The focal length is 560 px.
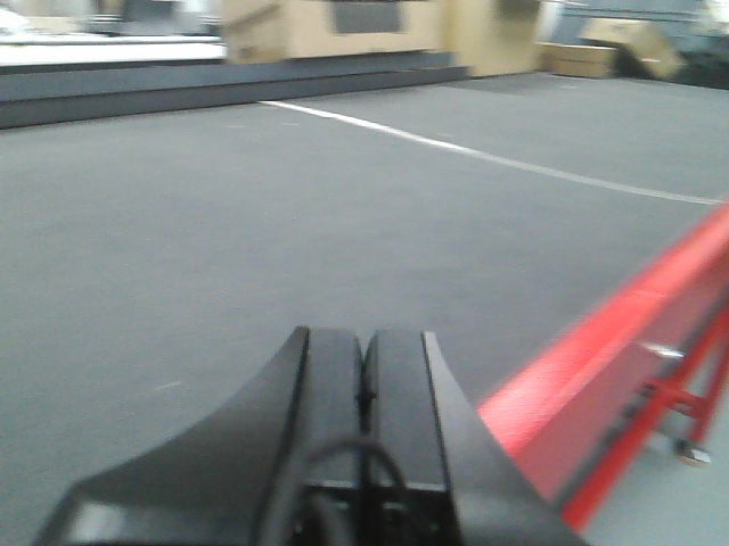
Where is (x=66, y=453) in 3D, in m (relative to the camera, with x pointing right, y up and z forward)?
(-0.143, -0.105, 0.284)

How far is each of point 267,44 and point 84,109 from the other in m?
0.369

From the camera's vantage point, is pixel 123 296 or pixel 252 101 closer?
pixel 123 296

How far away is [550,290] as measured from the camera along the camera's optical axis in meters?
0.476

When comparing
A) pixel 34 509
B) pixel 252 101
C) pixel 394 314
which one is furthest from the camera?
pixel 252 101

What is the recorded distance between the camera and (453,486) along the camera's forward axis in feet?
0.241

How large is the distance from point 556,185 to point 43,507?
633 mm

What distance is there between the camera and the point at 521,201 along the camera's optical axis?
0.654 meters

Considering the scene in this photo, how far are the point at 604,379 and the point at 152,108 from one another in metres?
0.818

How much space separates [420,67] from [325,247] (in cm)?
96.3

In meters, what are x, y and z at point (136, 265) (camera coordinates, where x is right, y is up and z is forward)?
(-0.176, -0.016, 0.460)

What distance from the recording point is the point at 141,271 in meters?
0.450

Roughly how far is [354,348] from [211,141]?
0.772 m

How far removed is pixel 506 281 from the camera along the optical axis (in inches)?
18.53

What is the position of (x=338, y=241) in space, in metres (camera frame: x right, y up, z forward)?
(-0.012, 0.005, 0.526)

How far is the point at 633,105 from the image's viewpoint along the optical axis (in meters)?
1.336

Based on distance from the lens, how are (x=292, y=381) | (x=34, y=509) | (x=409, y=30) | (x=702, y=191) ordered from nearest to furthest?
(x=292, y=381) → (x=34, y=509) → (x=702, y=191) → (x=409, y=30)

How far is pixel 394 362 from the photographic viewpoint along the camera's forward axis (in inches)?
4.25

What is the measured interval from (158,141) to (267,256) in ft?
1.363

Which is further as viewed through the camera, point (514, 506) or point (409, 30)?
point (409, 30)

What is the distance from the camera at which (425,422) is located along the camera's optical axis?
91mm

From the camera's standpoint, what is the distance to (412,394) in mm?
99

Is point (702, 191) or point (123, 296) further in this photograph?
point (702, 191)
